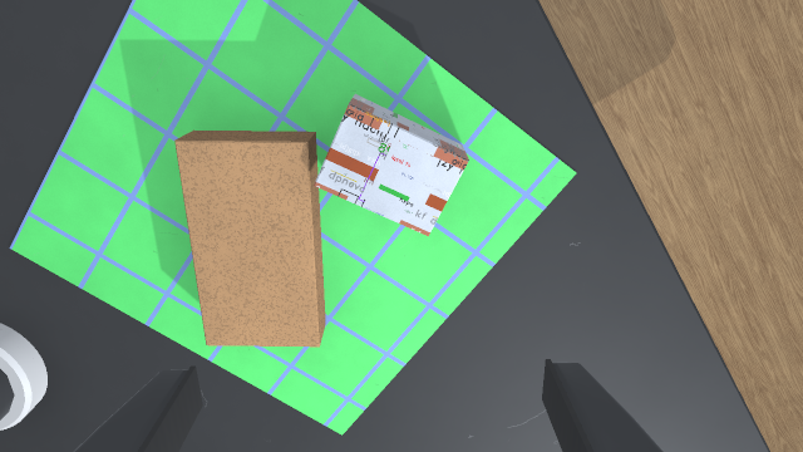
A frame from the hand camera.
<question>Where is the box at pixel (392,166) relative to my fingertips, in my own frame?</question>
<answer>3 millimetres right, 2 millimetres up and 189 millimetres forward.</answer>
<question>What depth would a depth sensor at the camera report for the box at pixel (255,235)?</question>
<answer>The depth is 317 millimetres.</answer>
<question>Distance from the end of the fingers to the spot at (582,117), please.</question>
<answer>258 millimetres from the fingertips.</answer>
